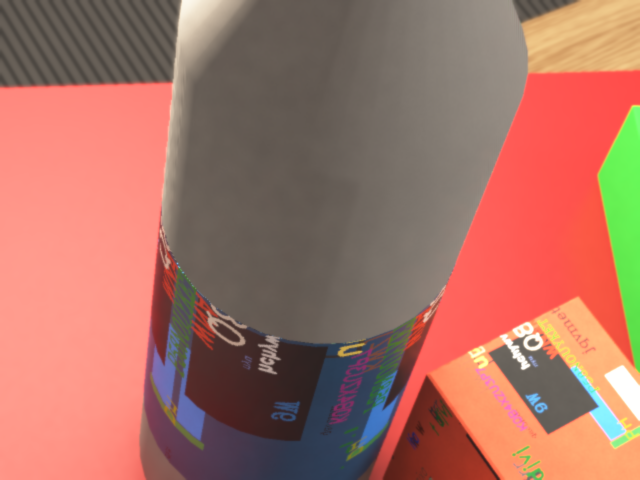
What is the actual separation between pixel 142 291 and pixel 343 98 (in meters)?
0.271

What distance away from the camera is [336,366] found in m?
0.429

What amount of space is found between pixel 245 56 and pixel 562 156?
34.0 centimetres

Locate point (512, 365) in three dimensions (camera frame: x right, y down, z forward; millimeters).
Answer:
(64, 42, 504)

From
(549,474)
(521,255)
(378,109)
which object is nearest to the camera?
(378,109)

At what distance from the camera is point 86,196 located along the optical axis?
2.030 ft

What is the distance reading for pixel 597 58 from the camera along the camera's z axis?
135.1 cm

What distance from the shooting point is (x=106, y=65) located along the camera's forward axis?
7.844ft

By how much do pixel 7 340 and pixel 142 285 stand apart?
57mm

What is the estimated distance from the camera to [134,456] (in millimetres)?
559

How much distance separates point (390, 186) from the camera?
14.00 inches

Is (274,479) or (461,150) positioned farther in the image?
(274,479)

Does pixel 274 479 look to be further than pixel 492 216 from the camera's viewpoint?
No

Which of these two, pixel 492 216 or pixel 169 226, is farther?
pixel 492 216

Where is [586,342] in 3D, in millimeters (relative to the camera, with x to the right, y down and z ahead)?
(90, 35, 513)

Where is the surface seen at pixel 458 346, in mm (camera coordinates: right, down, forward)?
(55, 43, 604)

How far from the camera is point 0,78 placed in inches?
92.41

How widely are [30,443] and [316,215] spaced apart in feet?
0.761

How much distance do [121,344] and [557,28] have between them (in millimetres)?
865

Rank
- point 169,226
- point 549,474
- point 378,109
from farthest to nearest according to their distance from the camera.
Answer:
point 549,474, point 169,226, point 378,109

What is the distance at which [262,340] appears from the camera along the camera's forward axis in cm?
41.9

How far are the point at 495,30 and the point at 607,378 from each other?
0.615 ft

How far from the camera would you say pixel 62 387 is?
57.0 cm
